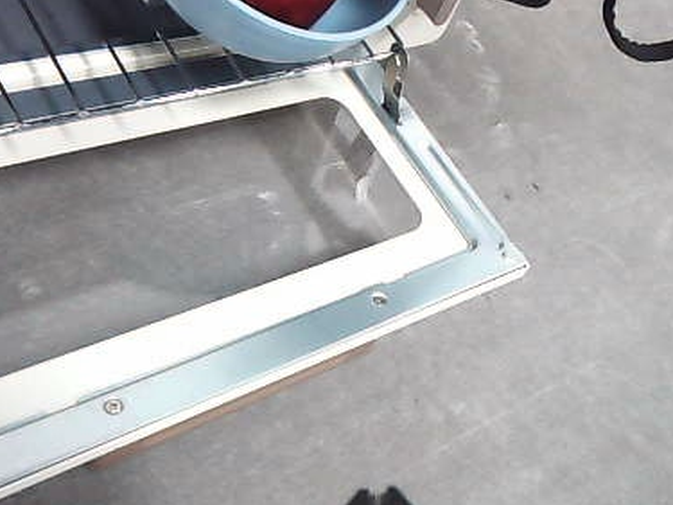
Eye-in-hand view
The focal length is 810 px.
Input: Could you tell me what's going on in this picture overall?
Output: A small cream-white oven has its door folded down, showing a metal frame around a glass window. A light blue bowl with something red in it sits on the wire rack at the top of the view. Part of a black cord or strap curves in at the upper right.
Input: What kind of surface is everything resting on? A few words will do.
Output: A flat, mottled grey surface
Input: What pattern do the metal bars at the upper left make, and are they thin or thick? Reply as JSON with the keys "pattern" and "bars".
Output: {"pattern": "roughly parallel lines meeting a crossbar", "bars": "thin"}
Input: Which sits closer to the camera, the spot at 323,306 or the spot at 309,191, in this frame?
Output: The spot at 323,306.
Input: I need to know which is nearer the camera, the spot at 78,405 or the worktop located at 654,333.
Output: The spot at 78,405.
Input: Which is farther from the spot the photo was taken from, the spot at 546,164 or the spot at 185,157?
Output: The spot at 546,164.
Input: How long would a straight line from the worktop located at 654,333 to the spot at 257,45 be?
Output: 28.0 cm.
